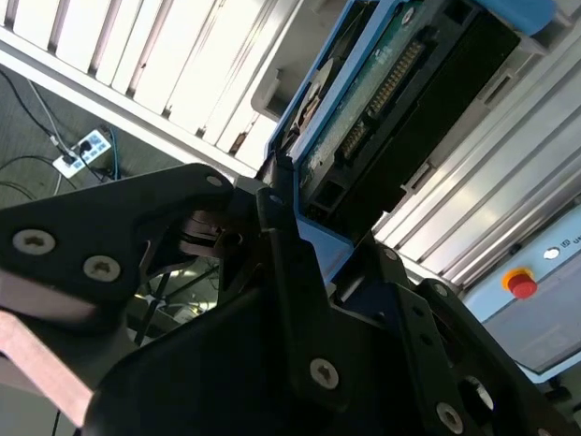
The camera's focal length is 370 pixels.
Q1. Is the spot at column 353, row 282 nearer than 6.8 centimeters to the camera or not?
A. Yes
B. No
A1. B

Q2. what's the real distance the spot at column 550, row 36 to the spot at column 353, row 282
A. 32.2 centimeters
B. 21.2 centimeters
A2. A

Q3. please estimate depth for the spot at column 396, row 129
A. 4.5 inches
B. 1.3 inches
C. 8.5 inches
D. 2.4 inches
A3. A

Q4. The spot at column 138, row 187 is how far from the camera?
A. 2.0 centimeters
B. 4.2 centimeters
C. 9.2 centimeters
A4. C

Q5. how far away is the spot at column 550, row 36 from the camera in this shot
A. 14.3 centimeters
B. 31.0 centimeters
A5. B

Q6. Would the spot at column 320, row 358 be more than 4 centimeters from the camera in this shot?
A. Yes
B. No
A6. A

